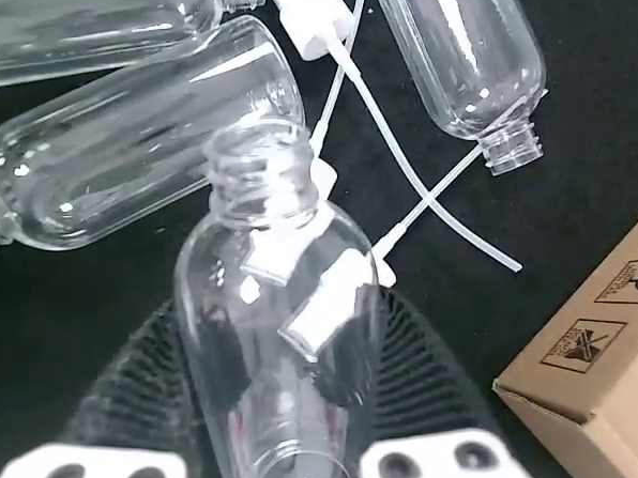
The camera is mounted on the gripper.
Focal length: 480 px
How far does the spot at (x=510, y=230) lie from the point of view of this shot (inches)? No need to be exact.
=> About 8 in.
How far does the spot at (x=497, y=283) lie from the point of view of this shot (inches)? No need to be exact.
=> About 8 in.
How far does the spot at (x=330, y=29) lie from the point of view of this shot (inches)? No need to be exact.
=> About 7 in.
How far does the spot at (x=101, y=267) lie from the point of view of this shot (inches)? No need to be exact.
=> About 7 in.
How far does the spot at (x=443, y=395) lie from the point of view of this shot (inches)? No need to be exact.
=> About 4 in.
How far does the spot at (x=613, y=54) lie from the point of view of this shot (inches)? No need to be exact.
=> About 8 in.
